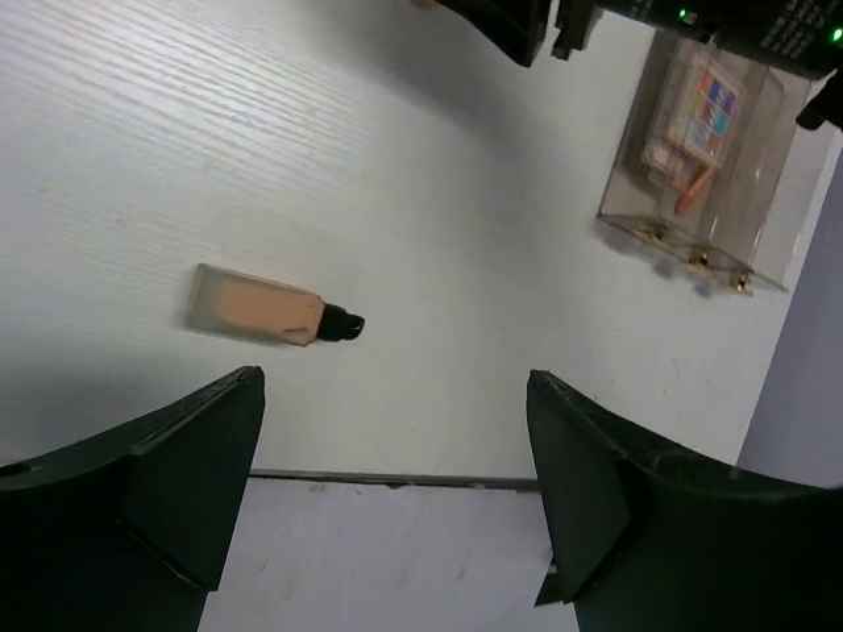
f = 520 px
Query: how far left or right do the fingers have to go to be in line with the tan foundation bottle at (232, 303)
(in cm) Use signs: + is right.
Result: -9.1
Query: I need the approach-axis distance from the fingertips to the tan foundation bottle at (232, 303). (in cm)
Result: 10.0
